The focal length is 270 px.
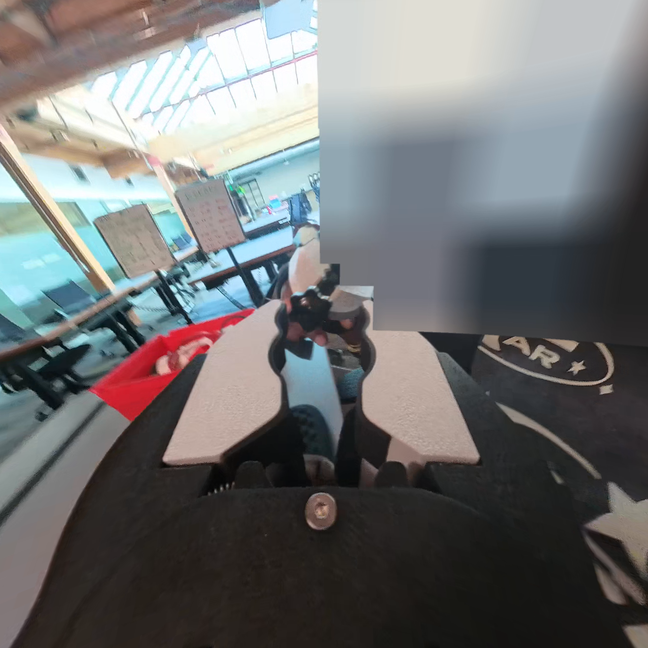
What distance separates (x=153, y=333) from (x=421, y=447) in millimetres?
4436

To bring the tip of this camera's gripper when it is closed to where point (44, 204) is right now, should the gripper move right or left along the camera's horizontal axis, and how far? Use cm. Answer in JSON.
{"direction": "left", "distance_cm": 364.3}

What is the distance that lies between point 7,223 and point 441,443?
683.7cm

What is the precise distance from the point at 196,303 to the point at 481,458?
4.920 meters

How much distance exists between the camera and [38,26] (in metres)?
2.721

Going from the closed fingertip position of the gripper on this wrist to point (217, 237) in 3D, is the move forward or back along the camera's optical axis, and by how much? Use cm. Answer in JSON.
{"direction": "forward", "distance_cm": 131.0}

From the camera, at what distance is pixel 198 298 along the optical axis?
189.11 inches

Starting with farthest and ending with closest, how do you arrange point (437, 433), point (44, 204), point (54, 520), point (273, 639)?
point (44, 204)
point (54, 520)
point (437, 433)
point (273, 639)

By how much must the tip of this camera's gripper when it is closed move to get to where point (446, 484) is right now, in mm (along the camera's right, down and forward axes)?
(26, 43, -86)

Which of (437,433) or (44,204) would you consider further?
(44,204)

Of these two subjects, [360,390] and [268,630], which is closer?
[268,630]

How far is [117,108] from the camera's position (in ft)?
15.943

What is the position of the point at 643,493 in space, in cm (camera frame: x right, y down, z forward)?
(17.7, 9.4, 15.1)

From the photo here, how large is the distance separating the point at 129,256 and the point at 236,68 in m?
5.395

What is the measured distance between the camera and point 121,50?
10.006ft

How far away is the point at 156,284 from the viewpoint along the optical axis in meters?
3.440

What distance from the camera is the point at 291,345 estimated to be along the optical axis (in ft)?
0.851

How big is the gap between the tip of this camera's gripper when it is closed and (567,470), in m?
0.207

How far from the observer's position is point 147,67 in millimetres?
4246

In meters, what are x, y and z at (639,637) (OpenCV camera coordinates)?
(0.175, 0.174, 0.151)

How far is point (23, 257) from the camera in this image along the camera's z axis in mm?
4413

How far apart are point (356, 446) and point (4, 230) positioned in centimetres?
672.9

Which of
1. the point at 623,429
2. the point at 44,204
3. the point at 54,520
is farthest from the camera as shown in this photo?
the point at 44,204

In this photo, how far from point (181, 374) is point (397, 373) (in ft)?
0.220

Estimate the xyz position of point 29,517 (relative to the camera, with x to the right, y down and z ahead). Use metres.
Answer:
(-0.457, 0.300, 0.421)

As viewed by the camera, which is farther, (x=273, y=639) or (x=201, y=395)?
(x=201, y=395)

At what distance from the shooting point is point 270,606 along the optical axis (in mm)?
39
